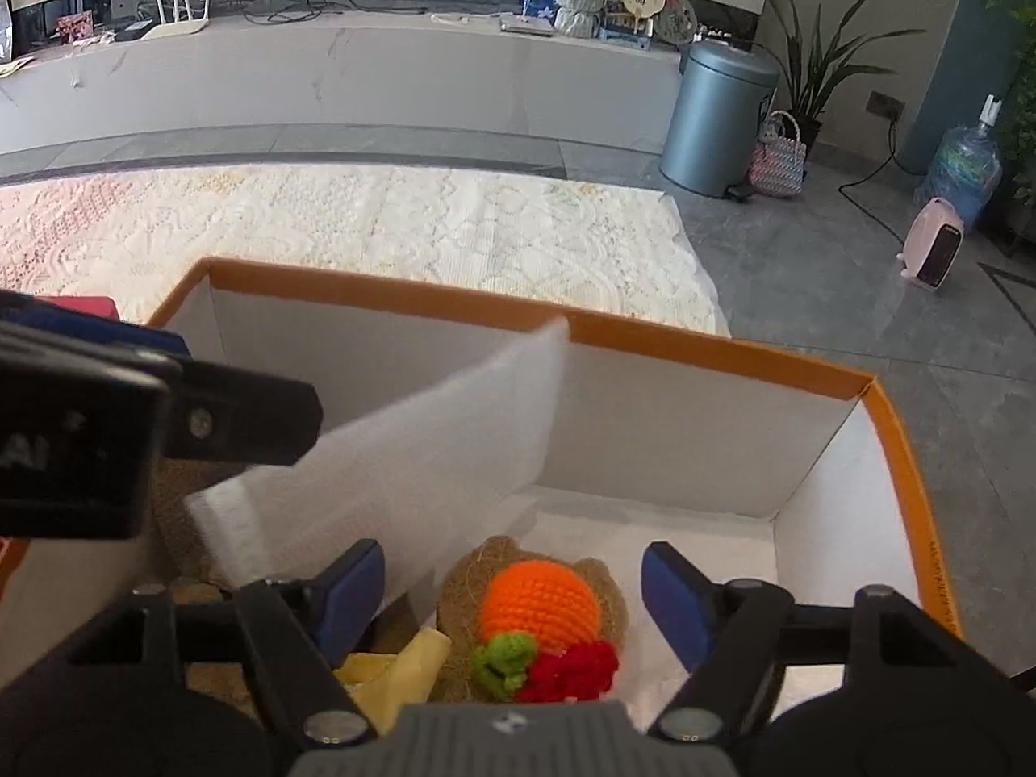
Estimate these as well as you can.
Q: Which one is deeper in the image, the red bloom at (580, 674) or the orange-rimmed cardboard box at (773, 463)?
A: The more distant is the orange-rimmed cardboard box.
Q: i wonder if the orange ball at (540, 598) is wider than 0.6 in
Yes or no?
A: Yes
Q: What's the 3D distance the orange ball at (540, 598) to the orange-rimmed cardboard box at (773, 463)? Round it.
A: I'd say 14 cm.
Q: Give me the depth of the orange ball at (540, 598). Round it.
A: It's 18 cm away.
